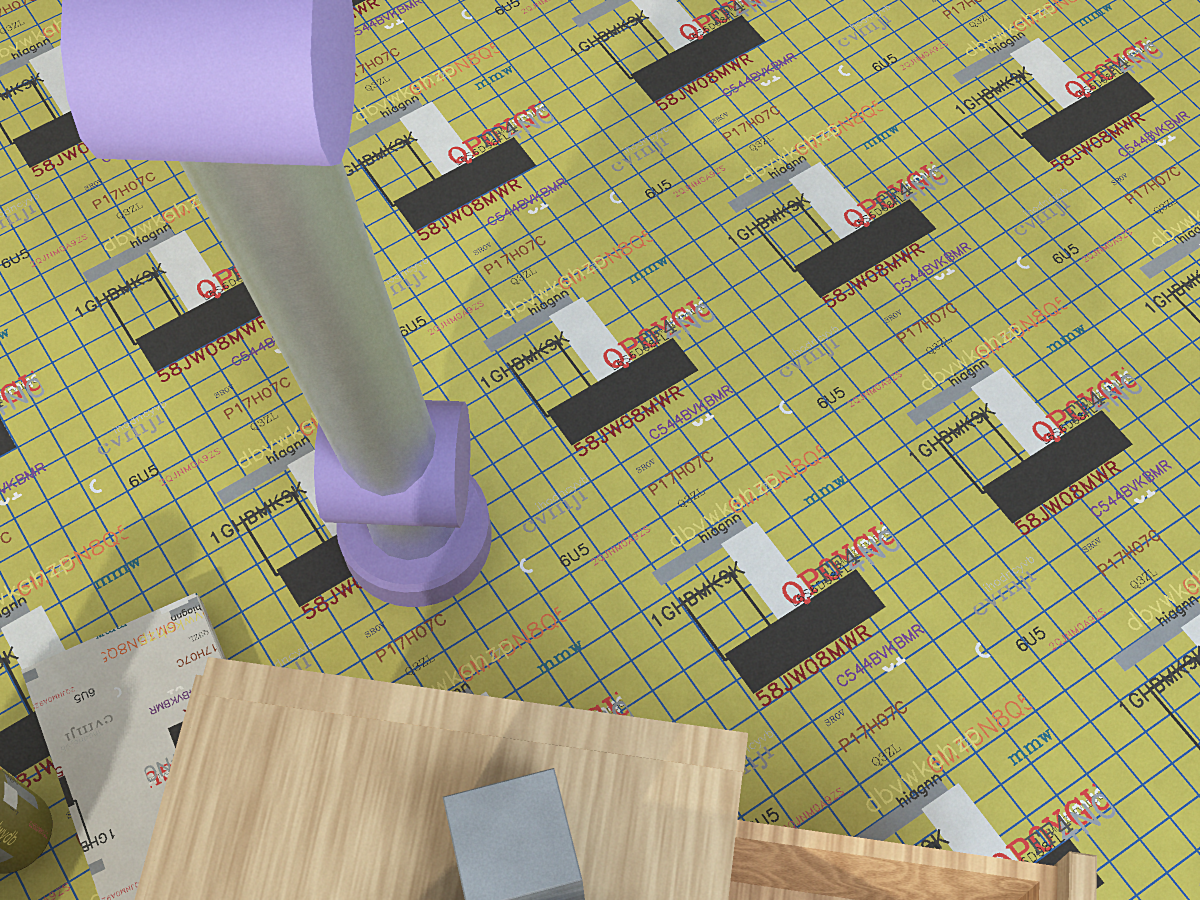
What's the camera depth reading for the point at 945,334?
A. 116.4 cm
B. 270.0 cm
C. 177.3 cm
D. 411.1 cm
=> A
Is the point at 668,155 at a shallower depth than the point at 87,653?
A. Yes
B. No
=> B
In this picture, how far from the camera is the point at 96,714?
A. 54.2 cm
B. 102.8 cm
=> B
Identify the one closer to the camera: the point at 26,838 or the point at 93,280.
A. the point at 26,838
B. the point at 93,280
=> A
